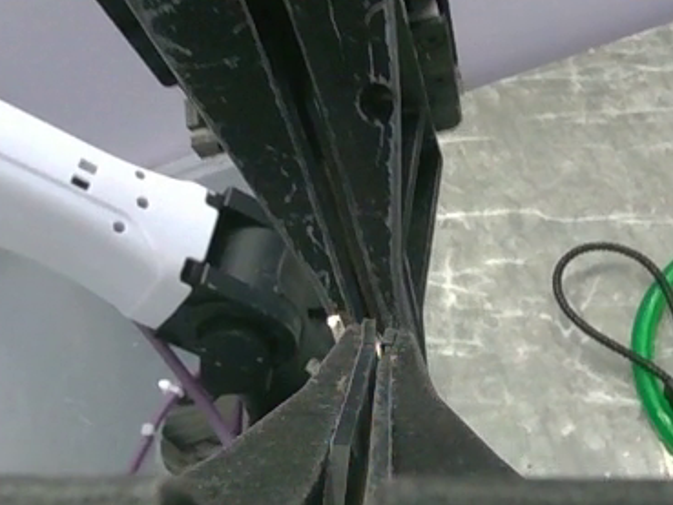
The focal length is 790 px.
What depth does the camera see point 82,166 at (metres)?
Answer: Depth: 0.384 metres.
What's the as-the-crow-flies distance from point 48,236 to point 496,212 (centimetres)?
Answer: It comes to 30.2 centimetres.
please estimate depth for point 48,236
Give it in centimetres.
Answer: 37.8 centimetres.
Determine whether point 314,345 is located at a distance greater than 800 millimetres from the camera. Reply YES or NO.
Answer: NO
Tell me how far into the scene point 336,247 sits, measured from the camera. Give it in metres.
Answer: 0.179 metres, roughly.
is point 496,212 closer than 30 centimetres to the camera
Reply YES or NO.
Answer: NO
